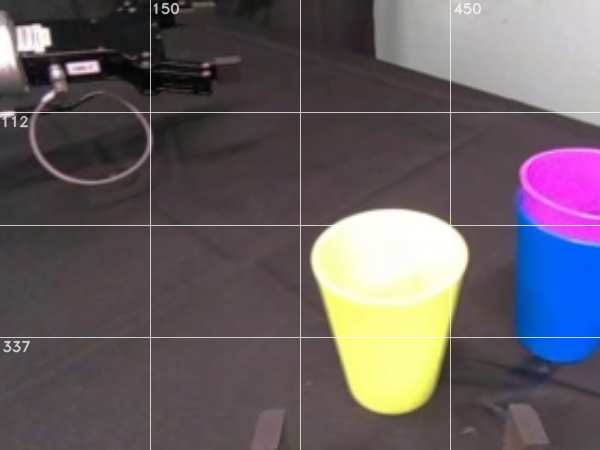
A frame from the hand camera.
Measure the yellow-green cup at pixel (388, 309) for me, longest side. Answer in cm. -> ~9.5 cm
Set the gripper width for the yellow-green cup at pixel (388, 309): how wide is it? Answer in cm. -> ~5.7 cm
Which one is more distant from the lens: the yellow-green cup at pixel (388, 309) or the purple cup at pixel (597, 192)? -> the purple cup
